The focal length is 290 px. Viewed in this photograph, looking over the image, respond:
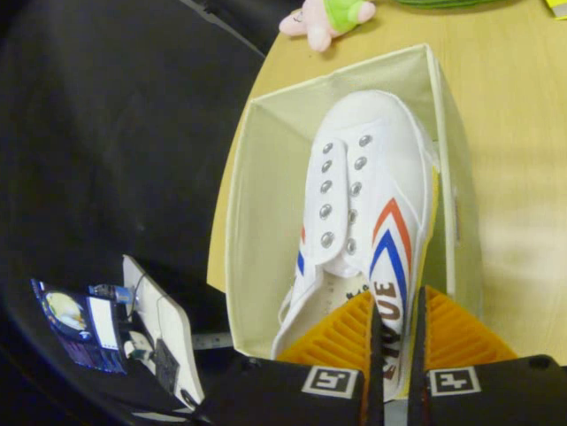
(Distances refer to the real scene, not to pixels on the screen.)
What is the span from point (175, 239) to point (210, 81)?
682 mm

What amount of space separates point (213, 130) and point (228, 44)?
13.81 inches

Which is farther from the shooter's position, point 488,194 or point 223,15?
point 223,15

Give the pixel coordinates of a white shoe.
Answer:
(360, 199)

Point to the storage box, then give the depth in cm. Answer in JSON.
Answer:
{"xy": [266, 208], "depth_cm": 30.0}

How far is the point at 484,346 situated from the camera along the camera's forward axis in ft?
0.234

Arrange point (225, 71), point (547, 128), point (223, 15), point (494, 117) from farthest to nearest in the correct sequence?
point (225, 71), point (223, 15), point (494, 117), point (547, 128)

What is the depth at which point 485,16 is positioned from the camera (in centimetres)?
26.3

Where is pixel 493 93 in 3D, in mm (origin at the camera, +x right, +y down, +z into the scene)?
(249, -172, 252)

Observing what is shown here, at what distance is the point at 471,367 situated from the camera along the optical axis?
5.7 centimetres

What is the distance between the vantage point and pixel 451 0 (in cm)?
26.4

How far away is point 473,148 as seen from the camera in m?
0.264

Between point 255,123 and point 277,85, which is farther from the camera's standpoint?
point 277,85

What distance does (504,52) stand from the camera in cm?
24.1

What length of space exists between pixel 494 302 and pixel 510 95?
291 mm

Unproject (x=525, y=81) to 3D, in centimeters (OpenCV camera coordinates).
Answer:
(28.6, -18.8, 21.9)

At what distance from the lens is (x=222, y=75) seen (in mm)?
878

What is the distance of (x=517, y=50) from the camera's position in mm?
226

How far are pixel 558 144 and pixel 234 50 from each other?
3.229ft
